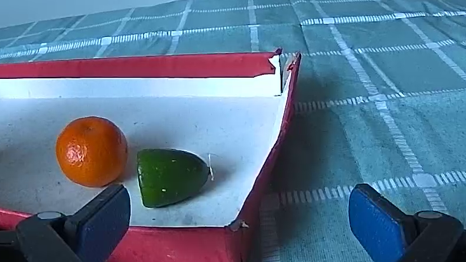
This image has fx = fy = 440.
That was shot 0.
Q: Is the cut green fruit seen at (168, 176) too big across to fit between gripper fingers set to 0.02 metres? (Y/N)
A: Y.
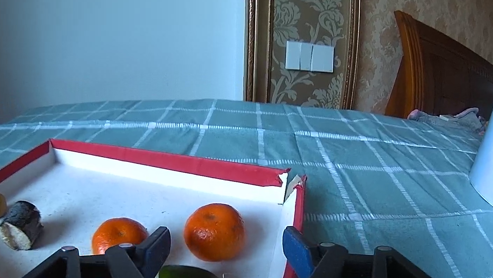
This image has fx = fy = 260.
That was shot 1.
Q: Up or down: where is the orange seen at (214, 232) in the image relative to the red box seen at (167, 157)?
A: down
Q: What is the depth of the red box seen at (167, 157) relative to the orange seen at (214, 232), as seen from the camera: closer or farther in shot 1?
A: farther
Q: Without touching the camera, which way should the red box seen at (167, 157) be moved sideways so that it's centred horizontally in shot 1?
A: right
